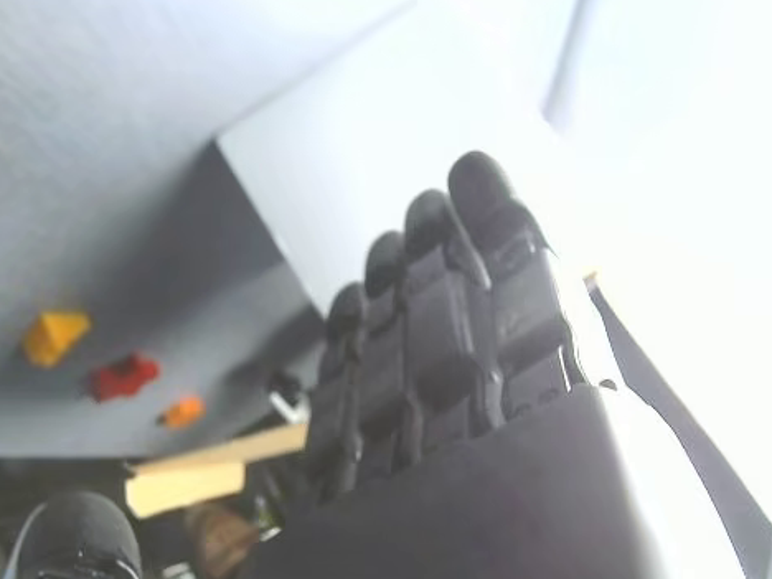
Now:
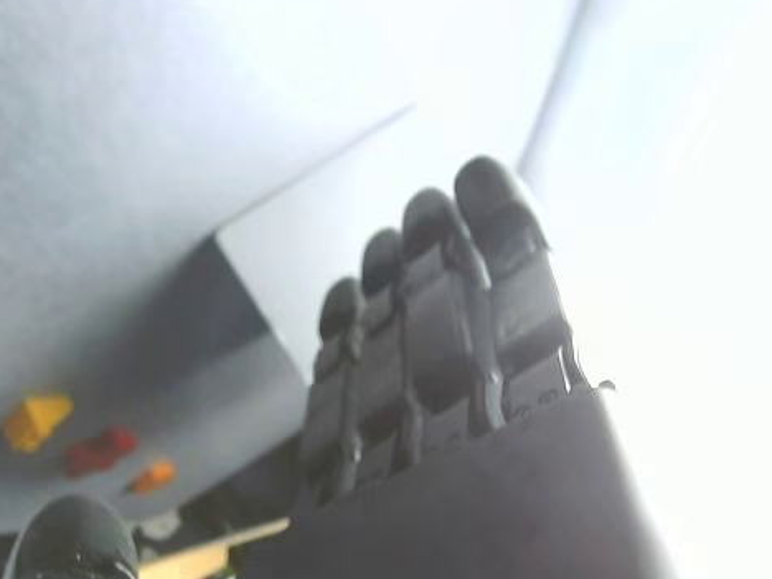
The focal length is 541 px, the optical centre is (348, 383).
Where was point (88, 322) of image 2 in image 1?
[94, 231]
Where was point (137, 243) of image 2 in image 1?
[136, 144]
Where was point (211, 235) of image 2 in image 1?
[213, 139]
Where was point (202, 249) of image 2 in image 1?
[204, 155]
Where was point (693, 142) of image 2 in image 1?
[745, 39]
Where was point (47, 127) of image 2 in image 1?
[25, 3]
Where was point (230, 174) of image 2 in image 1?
[227, 68]
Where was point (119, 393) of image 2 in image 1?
[136, 314]
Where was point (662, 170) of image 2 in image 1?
[710, 75]
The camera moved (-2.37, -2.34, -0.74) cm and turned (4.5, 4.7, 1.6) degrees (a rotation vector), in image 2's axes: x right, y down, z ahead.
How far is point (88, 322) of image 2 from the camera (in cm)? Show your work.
In image 1: (94, 231)
Lens distortion: small
Corrected for the turn = (94, 231) rotated by (-4.5, -4.7, -1.6) degrees = (39, 278)
Disparity in x = 39 - 88 = -49 px
Pixels from centre = 39 - 348 = -309 px
Depth = (focal length * move right - pixels from centre * move ahead) / disparity = (541 * (-2.37) - (-309) * (-0.74)) / (-49) = (-1282.17 - 228.66) / (-49) = -1510.83 / (-49) = 30.8 cm
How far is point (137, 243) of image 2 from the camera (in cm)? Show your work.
In image 1: (136, 144)
Lens distortion: small
Corrected for the turn = (136, 144) rotated by (-4.5, -4.7, -1.6) degrees = (84, 192)
Disparity in x = 84 - 137 = -53 px
Pixels from centre = 84 - 348 = -264 px
Depth = (focal length * move right - pixels from centre * move ahead) / disparity = (541 * (-2.37) - (-264) * (-0.74)) / (-53) = (-1282.17 - 195.36) / (-53) = -1477.53 / (-53) = 27.9 cm
